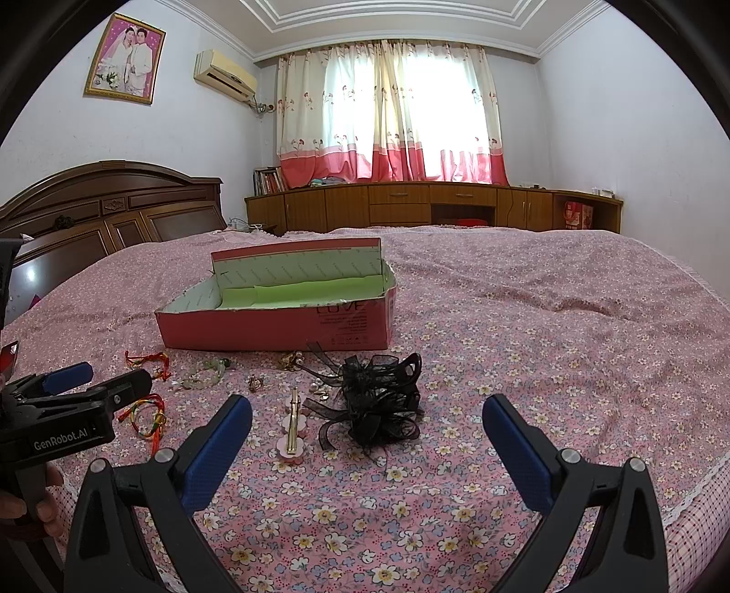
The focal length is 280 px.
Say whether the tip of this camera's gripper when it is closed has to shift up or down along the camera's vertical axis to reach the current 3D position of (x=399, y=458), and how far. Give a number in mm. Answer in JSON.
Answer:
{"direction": "down", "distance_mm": 49}

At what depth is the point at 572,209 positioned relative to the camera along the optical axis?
154.7cm

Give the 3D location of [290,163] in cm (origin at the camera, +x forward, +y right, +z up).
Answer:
(229.3, -71.1, 145.2)

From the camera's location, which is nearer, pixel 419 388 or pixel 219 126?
pixel 419 388

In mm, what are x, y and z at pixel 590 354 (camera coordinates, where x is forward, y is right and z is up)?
(204, 216, -36)

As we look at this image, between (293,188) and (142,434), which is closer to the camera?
(142,434)

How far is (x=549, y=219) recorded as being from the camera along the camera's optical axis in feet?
5.892

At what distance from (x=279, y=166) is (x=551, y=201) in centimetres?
245.3

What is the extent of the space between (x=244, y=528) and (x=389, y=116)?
283.3cm

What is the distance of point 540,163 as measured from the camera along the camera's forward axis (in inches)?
83.19

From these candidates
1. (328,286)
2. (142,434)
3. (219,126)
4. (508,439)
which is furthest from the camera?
(219,126)

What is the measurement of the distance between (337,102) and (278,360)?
280.1cm

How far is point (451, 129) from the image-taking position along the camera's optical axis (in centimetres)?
211.4

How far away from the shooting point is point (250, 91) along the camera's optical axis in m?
1.769

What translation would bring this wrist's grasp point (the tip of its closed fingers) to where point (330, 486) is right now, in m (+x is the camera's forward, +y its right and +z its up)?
(0.008, -0.021, -0.059)

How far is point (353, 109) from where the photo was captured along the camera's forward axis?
2125 mm

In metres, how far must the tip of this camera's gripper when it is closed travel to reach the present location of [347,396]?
0.044

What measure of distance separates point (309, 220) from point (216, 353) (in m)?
2.224

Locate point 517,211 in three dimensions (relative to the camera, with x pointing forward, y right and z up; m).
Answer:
(1.995, 1.280, 0.890)

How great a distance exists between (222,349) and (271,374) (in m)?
0.075

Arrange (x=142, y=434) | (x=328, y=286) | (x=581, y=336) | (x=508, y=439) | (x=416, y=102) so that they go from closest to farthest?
(x=508, y=439) → (x=142, y=434) → (x=581, y=336) → (x=328, y=286) → (x=416, y=102)

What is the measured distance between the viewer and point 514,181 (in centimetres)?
222.3

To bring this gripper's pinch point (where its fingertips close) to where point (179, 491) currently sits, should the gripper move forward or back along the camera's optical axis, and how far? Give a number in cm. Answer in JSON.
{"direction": "back", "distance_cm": 7.8}

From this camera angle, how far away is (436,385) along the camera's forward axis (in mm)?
211

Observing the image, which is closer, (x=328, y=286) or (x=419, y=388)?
(x=419, y=388)

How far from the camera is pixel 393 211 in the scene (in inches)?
86.91

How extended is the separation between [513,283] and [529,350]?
0.211 metres
